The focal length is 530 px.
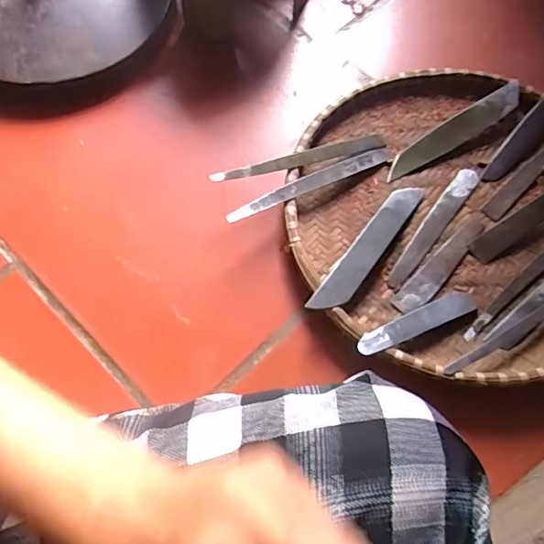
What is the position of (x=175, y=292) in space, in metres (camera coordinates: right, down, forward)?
(-0.090, 0.019, 0.493)

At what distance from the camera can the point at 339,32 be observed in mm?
620

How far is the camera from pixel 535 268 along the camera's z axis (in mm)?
500

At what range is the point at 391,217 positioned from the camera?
50.8cm

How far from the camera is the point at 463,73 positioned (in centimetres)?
56.6

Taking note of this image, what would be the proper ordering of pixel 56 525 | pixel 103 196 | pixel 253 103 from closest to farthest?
pixel 56 525
pixel 103 196
pixel 253 103

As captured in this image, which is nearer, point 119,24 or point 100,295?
point 100,295

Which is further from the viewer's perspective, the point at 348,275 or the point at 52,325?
the point at 52,325

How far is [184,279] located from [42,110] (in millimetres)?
253

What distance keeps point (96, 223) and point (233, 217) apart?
0.14 m

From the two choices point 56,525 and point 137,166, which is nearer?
point 56,525

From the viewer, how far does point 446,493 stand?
0.29 metres

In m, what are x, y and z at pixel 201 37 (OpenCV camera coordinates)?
(-0.083, -0.274, 0.618)

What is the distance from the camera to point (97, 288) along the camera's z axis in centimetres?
49.1

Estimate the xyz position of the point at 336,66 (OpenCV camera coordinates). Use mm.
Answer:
(73, -233, 600)

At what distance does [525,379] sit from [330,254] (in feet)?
0.65

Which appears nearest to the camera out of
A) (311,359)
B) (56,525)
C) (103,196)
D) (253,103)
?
(56,525)

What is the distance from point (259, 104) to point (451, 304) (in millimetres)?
295

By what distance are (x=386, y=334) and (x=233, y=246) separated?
0.17 m

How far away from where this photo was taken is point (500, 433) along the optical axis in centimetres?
45.4

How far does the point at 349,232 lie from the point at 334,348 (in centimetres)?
12.0

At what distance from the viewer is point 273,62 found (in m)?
0.60

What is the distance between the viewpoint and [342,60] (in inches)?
23.66
